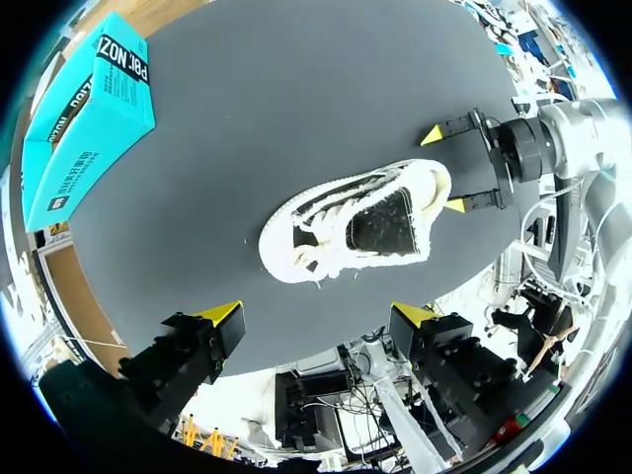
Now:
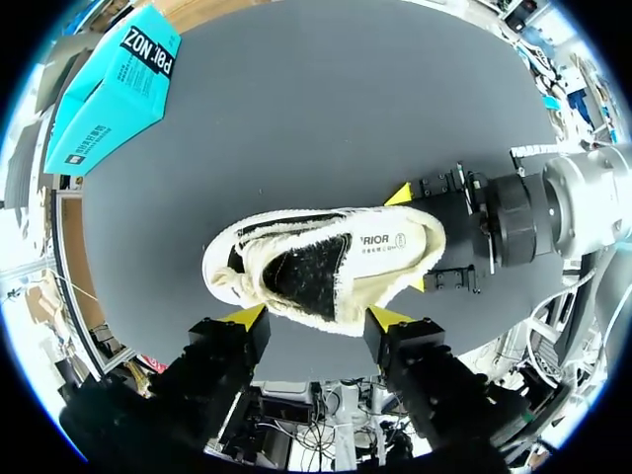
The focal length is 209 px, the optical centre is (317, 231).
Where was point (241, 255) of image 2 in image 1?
[311, 230]
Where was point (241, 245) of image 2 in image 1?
[306, 222]
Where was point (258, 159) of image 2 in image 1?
[283, 144]
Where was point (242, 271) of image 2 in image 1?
[317, 243]
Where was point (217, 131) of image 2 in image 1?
[231, 125]
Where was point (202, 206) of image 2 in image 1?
[235, 201]
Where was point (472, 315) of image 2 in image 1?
[477, 239]
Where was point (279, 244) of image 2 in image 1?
[354, 207]
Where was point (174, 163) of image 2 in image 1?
[186, 167]
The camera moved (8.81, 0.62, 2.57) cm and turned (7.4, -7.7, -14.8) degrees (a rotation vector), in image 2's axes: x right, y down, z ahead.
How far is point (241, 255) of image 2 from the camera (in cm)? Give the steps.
In image 1: (311, 230)
Lens distortion: small
With the camera's turn undone = (311, 230) rotated by (-7.4, 7.7, 14.8) degrees = (336, 259)
Parallax in x = 336 − 241 = 95 px
Pixels from centre = 336 − 317 = 19 px
Depth = (focal length × move right − pixels from centre × move ahead) ÷ parallax = (209 × 8.81 − 19 × 2.57) ÷ 95 = (1841.29 − 48.83) ÷ 95 = 1792.46 ÷ 95 = 18.9 cm
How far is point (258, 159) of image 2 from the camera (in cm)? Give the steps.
In image 1: (283, 144)
Lens distortion: too large to triangulate
Depth by eye ≈ 23.5 cm
